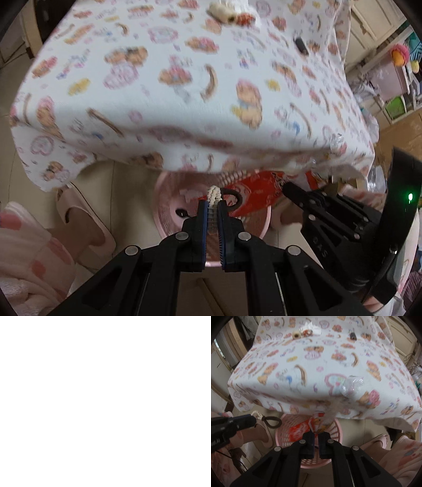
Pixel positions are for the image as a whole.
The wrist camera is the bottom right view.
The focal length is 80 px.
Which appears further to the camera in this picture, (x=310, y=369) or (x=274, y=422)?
(x=274, y=422)

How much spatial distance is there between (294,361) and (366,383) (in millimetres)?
104

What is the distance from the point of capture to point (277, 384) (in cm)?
9.7

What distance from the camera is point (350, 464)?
0.181 ft

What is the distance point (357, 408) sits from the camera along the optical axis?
0.342 feet

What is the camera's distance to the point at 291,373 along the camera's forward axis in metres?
0.10

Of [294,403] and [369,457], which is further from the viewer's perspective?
[294,403]

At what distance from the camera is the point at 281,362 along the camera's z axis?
0.370 ft

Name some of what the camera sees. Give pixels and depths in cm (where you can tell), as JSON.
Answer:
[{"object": "pink basket", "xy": [337, 428], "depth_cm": 26.7}, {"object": "red wrapper", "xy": [299, 430]}]

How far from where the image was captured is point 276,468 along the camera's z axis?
4.3cm

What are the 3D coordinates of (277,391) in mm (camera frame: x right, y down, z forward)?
(-56, -19, 106)

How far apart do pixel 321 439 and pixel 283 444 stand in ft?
0.87

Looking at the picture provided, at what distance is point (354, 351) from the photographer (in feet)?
0.38

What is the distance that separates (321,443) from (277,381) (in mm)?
94

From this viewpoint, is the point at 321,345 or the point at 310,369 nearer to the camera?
the point at 310,369

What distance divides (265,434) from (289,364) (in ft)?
1.66

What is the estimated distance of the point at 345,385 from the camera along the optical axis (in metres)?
0.08

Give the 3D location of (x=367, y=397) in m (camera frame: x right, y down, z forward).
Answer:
(0.059, -0.008, 0.079)
